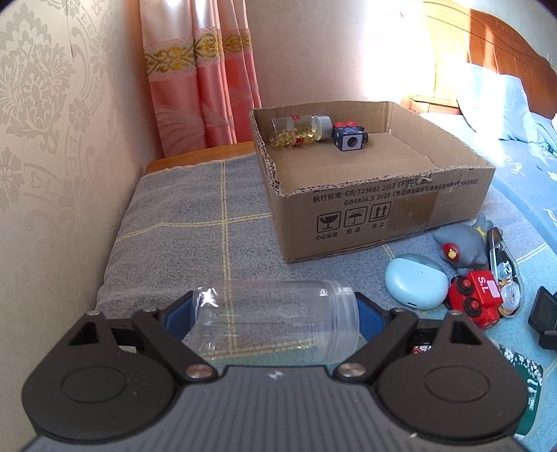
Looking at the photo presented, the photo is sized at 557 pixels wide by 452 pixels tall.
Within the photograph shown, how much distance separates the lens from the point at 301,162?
1.127 ft

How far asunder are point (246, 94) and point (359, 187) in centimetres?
57.7

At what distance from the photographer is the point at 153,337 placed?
0.235ft

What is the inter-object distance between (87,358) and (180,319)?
0.189 ft

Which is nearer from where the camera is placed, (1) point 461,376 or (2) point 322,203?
(1) point 461,376

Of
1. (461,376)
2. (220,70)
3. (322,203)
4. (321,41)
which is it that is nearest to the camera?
(461,376)

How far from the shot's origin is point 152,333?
0.243ft

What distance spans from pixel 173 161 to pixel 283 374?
1.396 ft

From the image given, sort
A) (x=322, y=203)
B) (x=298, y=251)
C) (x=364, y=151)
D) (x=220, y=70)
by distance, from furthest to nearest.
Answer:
(x=220, y=70)
(x=364, y=151)
(x=298, y=251)
(x=322, y=203)

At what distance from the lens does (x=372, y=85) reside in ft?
3.307

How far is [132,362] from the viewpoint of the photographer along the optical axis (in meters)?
0.058

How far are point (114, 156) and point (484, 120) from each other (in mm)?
1249

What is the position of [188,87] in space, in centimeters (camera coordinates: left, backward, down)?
(16.5, -41.9, -28.1)

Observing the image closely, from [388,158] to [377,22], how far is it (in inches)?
38.79

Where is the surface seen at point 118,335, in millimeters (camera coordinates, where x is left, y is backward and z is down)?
(58, -78, 37)

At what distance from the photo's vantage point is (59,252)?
0.592ft

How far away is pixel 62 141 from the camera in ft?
0.620

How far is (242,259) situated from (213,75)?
0.384m

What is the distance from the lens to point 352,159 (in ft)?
1.142

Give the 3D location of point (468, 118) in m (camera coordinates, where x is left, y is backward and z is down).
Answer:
(-0.829, -0.806, -0.497)

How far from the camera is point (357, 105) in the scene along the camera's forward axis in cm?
38.6

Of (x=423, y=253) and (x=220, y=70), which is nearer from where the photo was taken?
(x=423, y=253)
